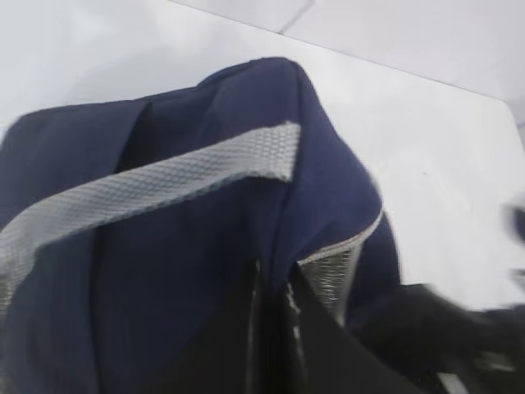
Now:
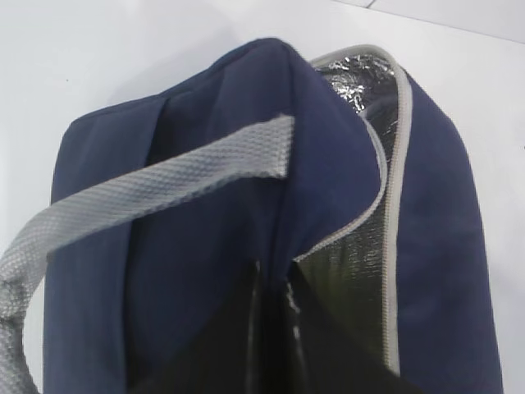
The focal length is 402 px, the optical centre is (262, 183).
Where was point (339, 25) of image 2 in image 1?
[253, 48]
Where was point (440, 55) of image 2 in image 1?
[349, 84]
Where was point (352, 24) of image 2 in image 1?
[266, 48]
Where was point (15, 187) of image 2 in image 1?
out of view
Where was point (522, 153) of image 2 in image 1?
[422, 179]
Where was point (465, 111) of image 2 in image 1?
[371, 137]
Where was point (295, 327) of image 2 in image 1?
on the gripper
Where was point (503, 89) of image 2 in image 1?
[406, 119]
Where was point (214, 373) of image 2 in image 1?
on the gripper
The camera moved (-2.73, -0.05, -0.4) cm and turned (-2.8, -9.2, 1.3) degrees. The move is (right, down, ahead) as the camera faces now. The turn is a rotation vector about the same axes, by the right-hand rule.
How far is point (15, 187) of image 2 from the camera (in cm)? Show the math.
In image 1: out of view, so can't triangulate
Depth ≈ 29.7 cm
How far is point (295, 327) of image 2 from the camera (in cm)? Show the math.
In image 1: it moves with the camera, so can't triangulate
Depth ≈ 8.2 cm
